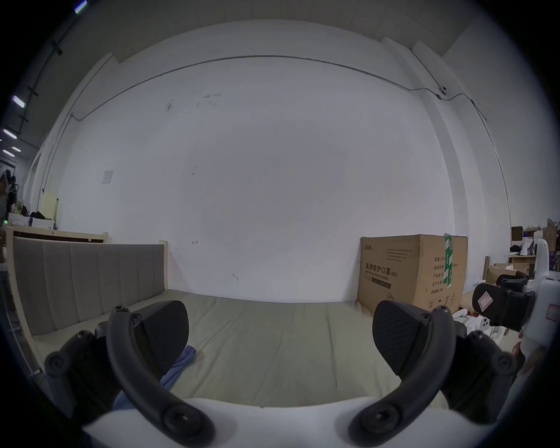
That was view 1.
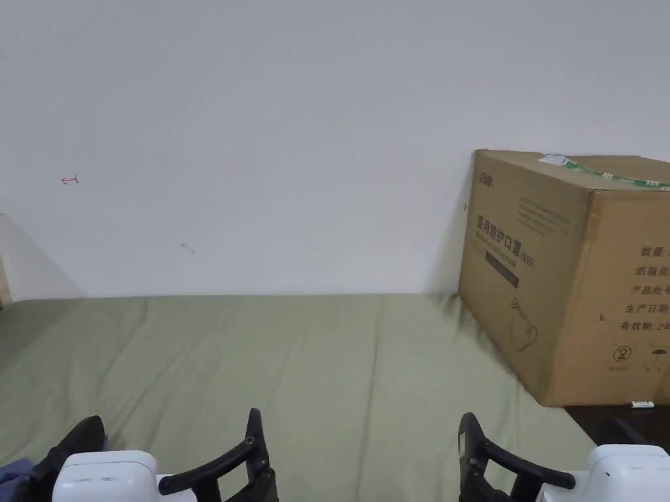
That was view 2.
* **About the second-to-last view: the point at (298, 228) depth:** 1179 mm
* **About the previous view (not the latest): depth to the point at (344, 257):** 1169 mm
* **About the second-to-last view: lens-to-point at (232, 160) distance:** 1214 mm
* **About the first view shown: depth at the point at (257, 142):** 1236 mm
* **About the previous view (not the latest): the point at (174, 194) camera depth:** 1169 mm
